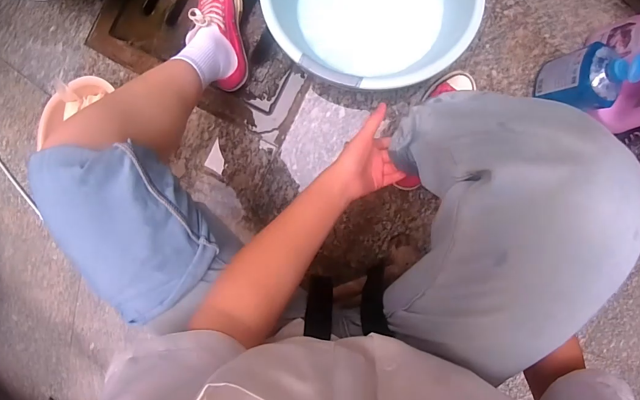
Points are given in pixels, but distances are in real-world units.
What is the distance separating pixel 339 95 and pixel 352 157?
25.6cm

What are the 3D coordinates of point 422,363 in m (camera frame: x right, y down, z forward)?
(0.081, 0.139, 0.284)

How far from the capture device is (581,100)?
1.649 ft

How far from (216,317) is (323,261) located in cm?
40.9

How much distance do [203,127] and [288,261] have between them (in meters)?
0.45

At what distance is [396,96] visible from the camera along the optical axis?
67.5cm

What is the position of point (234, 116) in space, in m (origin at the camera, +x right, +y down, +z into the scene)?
(-0.168, -0.158, 0.705)

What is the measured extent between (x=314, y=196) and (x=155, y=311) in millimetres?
221

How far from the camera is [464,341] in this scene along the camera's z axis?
28.5 cm

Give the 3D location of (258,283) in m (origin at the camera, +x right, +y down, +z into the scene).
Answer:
(-0.059, 0.079, 0.350)

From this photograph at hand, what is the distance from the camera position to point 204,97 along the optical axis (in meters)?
0.70

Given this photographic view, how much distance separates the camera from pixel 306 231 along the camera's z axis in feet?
1.31

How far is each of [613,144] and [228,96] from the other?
650 millimetres

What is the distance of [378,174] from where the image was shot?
0.51m

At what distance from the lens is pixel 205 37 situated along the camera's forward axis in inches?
22.96

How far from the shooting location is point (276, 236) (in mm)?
379

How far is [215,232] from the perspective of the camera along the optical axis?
441mm

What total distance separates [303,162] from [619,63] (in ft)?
1.90
